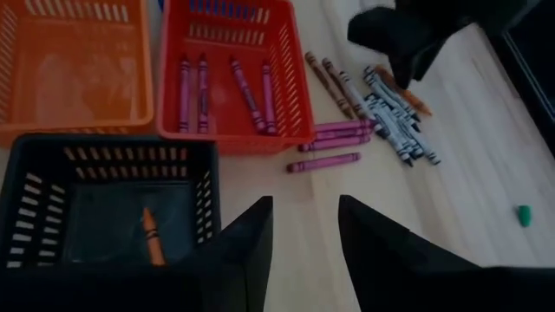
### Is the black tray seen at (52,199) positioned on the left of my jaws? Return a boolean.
true

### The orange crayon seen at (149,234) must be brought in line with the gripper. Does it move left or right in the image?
right

